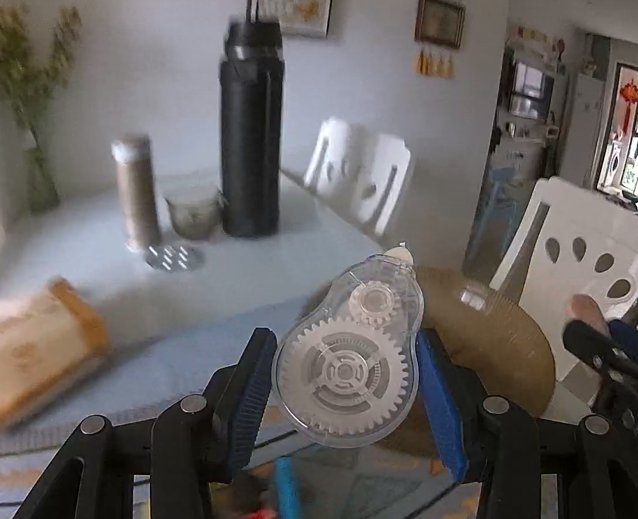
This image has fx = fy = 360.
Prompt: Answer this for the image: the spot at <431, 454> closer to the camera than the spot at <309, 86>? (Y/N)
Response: Y

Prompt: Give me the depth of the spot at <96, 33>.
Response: Looks like 616 mm.

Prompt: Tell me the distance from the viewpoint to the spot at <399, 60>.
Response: It's 1092 mm away.

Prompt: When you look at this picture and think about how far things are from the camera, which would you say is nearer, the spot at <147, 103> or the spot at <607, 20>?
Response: The spot at <147, 103> is the nearer one.

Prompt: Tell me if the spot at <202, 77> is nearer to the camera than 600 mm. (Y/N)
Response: N

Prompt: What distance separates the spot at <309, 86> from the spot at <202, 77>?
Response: The distance is about 337 mm.

